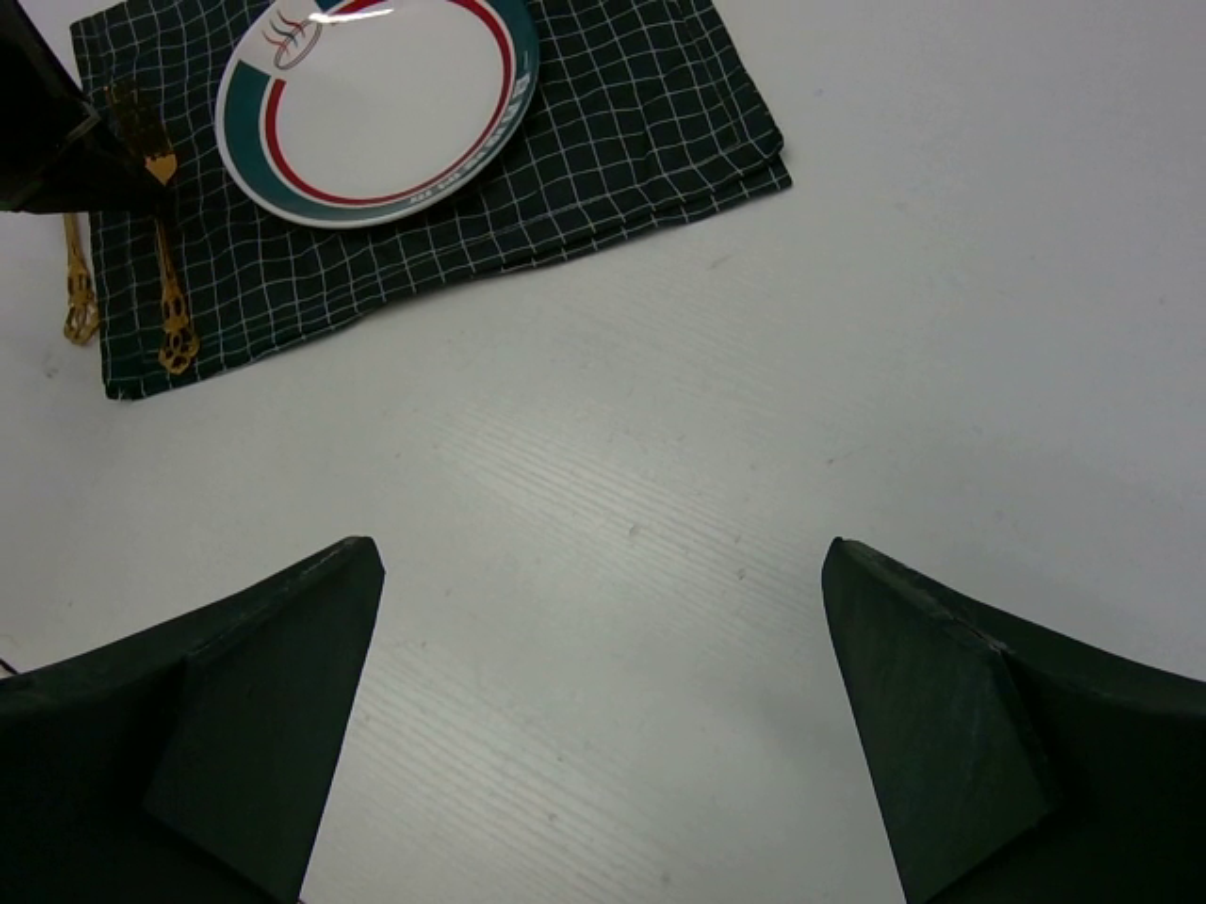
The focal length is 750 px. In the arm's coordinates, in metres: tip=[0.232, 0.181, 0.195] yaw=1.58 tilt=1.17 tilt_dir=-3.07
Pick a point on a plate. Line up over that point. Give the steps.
Plate: pixel (362, 108)
Going straight down, the gripper lands at: (672, 629)
Offset right in the image ≈ -0.174 m
Offset up in the image ≈ 0.309 m
Image right, in the arm's axes = (cos(yaw), sin(yaw)) = (cos(1.58), sin(1.58)) = (-0.009, 1.000)
Image up, in the arm's axes = (-sin(yaw), cos(yaw)) = (-1.000, -0.009)
Move = offset right · image right + offset up · image up = -0.174 · (-0.009, 1.000) + 0.309 · (-1.000, -0.009) = (-0.307, -0.177) m
Target = tip + move = (0.232, 0.181) + (-0.307, -0.177) = (-0.075, 0.004) m
Distance to move = √((-0.307)² + (-0.177)²) = 0.354 m
Lined up before moving (within 0.02 m)? 0.354 ≥ 0.02, so no
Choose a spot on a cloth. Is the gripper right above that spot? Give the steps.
Cloth: pixel (647, 132)
Going straight down, the gripper lands at: (672, 629)
Offset right in the image ≈ -0.004 m
Offset up in the image ≈ 0.267 m
Image right, in the arm's axes = (cos(yaw), sin(yaw)) = (cos(1.58), sin(1.58)) = (-0.009, 1.000)
Image up, in the arm's axes = (-sin(yaw), cos(yaw)) = (-1.000, -0.009)
Move = offset right · image right + offset up · image up = -0.004 · (-0.009, 1.000) + 0.267 · (-1.000, -0.009) = (-0.267, -0.006) m
Target = tip + move = (0.232, 0.181) + (-0.267, -0.006) = (-0.035, 0.175) m
Distance to move = √((-0.267)² + (-0.006)²) = 0.267 m
Lined up (within 0.02 m)? 0.267 ≥ 0.02, so no
